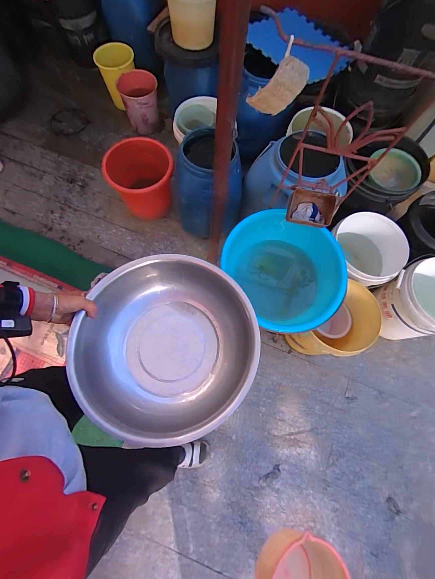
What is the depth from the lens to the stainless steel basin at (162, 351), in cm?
59.3
